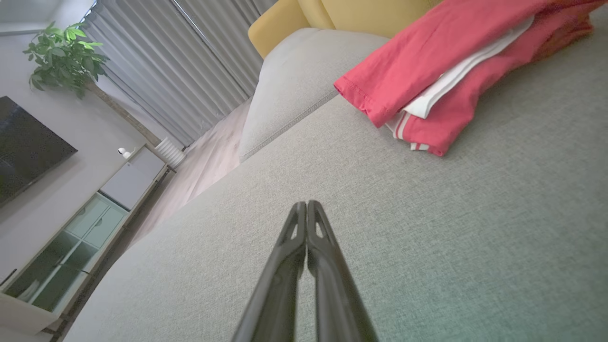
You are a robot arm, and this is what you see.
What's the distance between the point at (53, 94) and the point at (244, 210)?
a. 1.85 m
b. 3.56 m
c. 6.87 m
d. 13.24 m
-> b
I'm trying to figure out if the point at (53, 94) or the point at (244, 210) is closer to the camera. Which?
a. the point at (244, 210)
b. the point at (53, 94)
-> a
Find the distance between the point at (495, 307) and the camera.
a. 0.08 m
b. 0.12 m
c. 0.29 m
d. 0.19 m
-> b
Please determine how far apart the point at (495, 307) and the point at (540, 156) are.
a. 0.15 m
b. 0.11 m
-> b
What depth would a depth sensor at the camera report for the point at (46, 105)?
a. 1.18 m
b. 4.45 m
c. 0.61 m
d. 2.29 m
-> d
